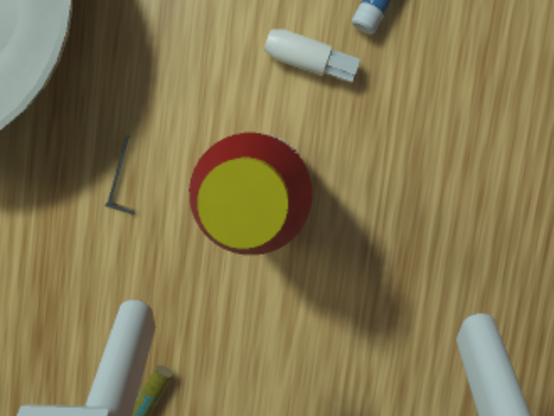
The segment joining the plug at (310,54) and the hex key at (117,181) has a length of 11.9 cm.
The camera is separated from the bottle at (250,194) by 16.9 cm.
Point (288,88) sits 26.1 cm from the camera.
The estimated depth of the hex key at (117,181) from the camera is 26.7 cm.
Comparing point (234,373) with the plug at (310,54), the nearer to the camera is the plug at (310,54).
